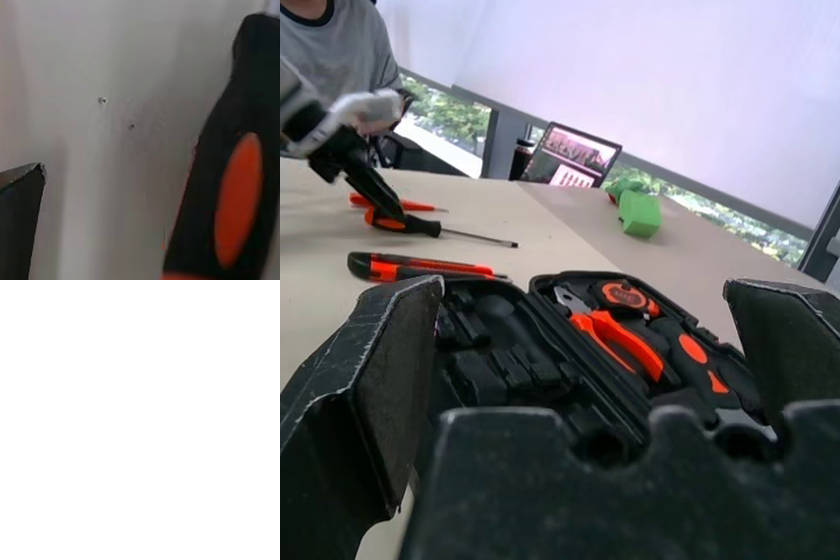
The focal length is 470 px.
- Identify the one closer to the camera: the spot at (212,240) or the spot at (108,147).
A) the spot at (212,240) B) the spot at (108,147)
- A
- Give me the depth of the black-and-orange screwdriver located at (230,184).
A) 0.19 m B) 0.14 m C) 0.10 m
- C
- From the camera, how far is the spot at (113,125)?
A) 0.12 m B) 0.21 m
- A
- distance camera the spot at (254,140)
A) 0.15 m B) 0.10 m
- B
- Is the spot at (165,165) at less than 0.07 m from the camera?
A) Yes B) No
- B
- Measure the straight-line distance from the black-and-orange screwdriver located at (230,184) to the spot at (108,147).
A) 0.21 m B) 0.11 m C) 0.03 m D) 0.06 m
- C
